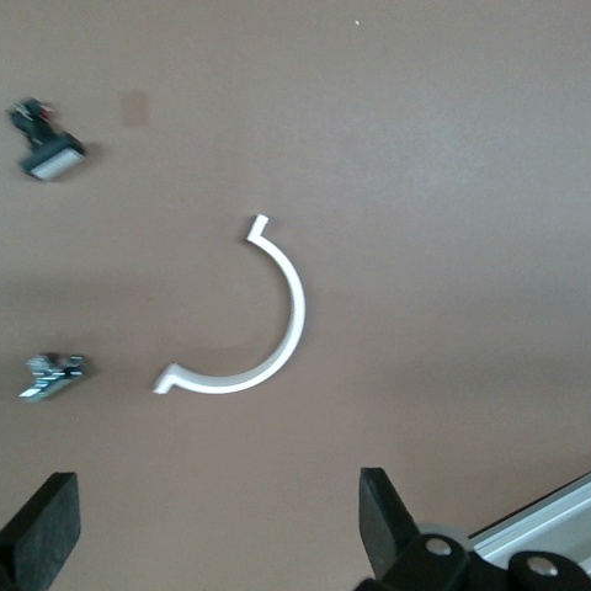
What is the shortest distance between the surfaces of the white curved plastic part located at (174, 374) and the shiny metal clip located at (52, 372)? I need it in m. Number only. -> 0.068
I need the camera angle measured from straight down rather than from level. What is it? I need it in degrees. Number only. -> 14
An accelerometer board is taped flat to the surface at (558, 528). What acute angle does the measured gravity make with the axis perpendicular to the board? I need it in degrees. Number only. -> 10
